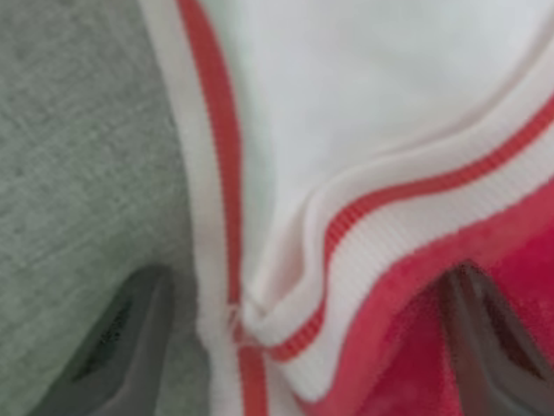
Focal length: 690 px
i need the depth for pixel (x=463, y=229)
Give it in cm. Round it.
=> around 9 centimeters
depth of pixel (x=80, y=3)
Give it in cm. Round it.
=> around 8 centimeters
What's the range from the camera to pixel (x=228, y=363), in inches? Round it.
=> around 4 inches
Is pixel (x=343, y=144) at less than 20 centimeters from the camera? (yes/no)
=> yes
